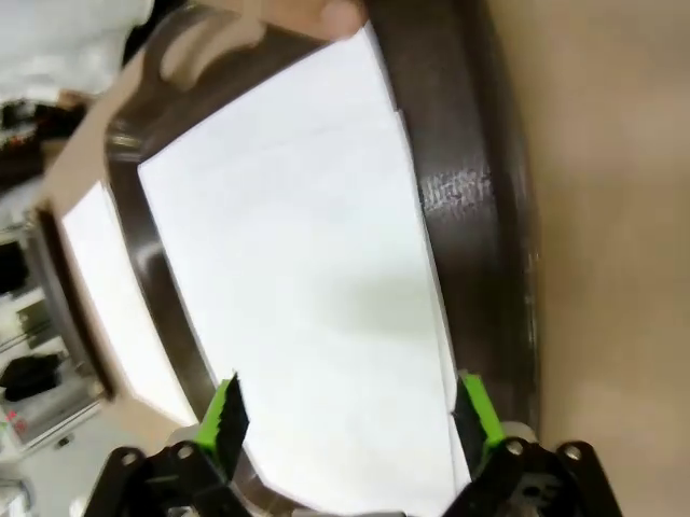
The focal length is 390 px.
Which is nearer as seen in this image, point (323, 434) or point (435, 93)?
point (435, 93)

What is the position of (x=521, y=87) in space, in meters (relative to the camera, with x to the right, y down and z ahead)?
(0.059, -0.061, 0.112)

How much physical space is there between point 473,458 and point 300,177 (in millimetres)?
137

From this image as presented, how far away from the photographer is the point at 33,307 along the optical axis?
294.6 cm

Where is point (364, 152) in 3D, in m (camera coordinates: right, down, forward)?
(0.007, -0.046, 0.152)

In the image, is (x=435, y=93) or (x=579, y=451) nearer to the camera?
(x=579, y=451)

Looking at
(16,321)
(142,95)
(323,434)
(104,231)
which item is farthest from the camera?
(16,321)

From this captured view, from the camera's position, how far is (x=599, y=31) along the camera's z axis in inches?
3.58

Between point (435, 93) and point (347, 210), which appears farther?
point (347, 210)

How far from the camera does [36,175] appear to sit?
1573mm

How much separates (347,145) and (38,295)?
13.751ft

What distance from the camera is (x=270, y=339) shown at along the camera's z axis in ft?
0.78

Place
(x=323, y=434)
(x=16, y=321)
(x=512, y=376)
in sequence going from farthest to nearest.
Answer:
(x=16, y=321)
(x=323, y=434)
(x=512, y=376)

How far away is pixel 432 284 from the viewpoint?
15.6cm

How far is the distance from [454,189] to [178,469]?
4.94 inches

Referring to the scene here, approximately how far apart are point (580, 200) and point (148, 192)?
27.7 centimetres

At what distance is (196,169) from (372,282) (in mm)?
132

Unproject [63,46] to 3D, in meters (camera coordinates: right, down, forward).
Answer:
(-0.353, -0.275, 0.332)

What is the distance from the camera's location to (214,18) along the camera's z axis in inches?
6.63

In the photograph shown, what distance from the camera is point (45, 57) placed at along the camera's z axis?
32.9 centimetres

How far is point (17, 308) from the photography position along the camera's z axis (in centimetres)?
280.9

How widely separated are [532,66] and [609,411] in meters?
0.14

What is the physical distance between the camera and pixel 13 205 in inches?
95.05
